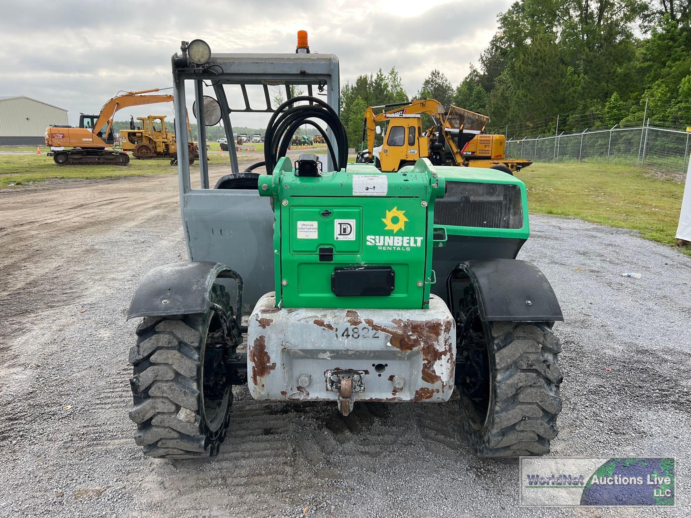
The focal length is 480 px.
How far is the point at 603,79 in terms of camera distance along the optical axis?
37000mm

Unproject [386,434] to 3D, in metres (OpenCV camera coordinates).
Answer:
(0.28, 1.20, 3.24)

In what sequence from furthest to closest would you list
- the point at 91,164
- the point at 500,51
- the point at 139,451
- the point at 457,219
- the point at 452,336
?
1. the point at 500,51
2. the point at 91,164
3. the point at 457,219
4. the point at 139,451
5. the point at 452,336

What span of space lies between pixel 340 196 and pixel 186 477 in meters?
1.90

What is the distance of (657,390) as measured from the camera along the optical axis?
12.9ft

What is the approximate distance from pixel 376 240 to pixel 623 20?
161 ft

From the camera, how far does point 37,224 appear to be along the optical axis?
34.3 ft

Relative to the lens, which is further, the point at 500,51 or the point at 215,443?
the point at 500,51

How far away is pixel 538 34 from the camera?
46125 mm

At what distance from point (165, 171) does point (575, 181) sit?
19.4 m

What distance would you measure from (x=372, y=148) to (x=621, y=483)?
674 inches

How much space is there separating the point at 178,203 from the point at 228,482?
12.4 metres

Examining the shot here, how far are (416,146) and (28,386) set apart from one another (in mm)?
14774

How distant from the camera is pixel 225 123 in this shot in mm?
4465

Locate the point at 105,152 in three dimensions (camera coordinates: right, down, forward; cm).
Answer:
(-1344, -598, 2658)

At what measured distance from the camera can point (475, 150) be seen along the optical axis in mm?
19344

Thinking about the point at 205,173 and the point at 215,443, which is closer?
the point at 215,443

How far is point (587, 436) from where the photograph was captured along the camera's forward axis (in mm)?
3291

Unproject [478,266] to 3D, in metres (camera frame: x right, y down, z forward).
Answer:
(0.82, 0.04, 2.93)

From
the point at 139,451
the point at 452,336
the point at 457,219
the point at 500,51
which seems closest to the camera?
the point at 452,336

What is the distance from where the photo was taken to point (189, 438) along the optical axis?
2.66 metres

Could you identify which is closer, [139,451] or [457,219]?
[139,451]

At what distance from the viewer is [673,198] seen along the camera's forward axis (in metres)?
14.6
